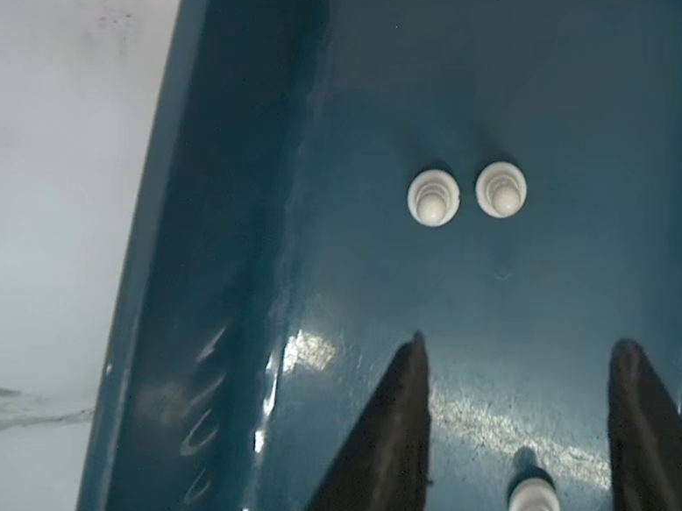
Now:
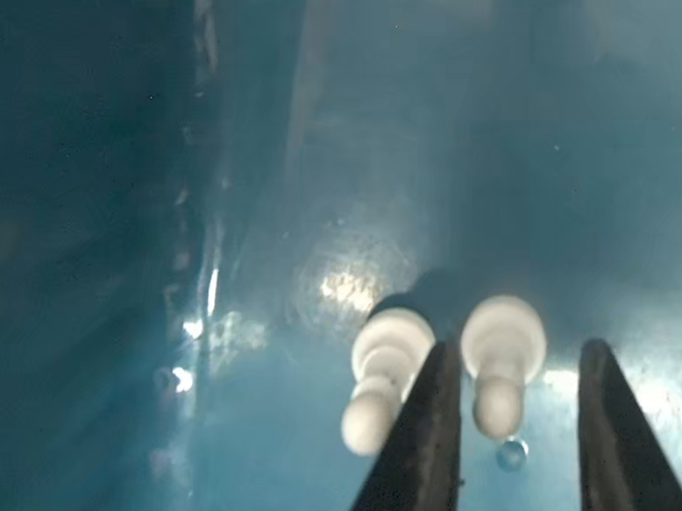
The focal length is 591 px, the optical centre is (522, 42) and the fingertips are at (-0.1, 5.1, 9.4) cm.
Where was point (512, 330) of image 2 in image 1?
[508, 182]
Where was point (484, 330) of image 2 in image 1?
[492, 176]
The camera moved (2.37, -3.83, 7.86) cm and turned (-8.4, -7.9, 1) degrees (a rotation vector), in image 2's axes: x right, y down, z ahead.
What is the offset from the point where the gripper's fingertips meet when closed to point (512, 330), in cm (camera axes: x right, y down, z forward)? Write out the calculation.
Same point in image 1: (508, 182)
Lens distortion: small
Without the rotation = (508, 182) rotated by (8.4, 7.9, -1) degrees = (591, 93)
Parallax in y = 93 − 330 = -237 px
Pixels from centre = 93 − 42 = 51 px
Depth = (focal length × move down − pixels from centre × move ahead) ÷ parallax = (591 × (-3.83) − 51 × 7.86) ÷ (-237) = (-2263.53 − 400.86) ÷ (-237) = -2664.39 ÷ (-237) = 11.2 cm
Right of the camera ≈ -0.2 cm
Down from the camera ≈ 5.1 cm
Offset = (right, down, depth) − fingertips = (-0.2, 5.1, 11.2) − (-0.1, 5.1, 9.4) = (-0.1, 0.0, 1.8) cm
Is that point where the fingertips would close? no
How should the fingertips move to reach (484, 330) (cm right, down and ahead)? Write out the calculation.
Same point in image 1: (492, 176)
Lens distortion: small
Without the rotation = (492, 176) rotated by (8.4, 7.9, -1) degrees = (575, 87)
Parallax in y = 87 − 330 = -243 px
Pixels from centre = 87 − 42 = 45 px
Depth = (focal length × move down − pixels from centre × move ahead) ÷ parallax = (591 × (-3.83) − 45 × 7.86) ÷ (-243) = (-2263.53 − 353.7) ÷ (-243) = -2617.23 ÷ (-243) = 10.8 cm
Right of the camera ≈ -0.7 cm
Down from the camera ≈ 4.9 cm
Offset = (right, down, depth) − fingertips = (-0.7, 4.9, 10.8) − (-0.1, 5.1, 9.4) = (-0.6, -0.2, 1.4) cm
Is that point where the fingertips would close? maybe
